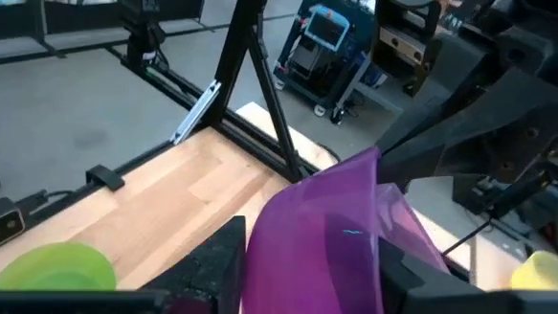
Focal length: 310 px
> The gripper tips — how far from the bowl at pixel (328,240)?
Roughly 0.030 metres.
